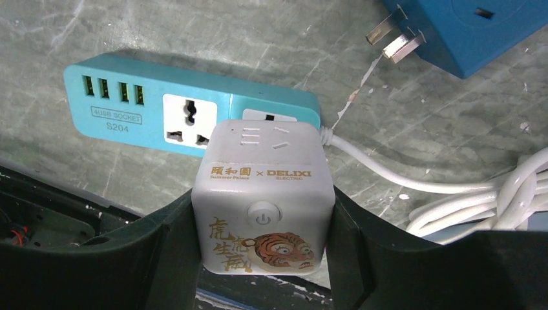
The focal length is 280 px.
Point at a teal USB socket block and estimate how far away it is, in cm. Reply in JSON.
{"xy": [147, 104], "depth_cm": 17.3}
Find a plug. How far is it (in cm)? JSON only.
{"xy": [459, 32], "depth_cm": 11.6}
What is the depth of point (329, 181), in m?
0.111
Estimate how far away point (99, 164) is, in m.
0.236
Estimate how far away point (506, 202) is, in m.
0.172
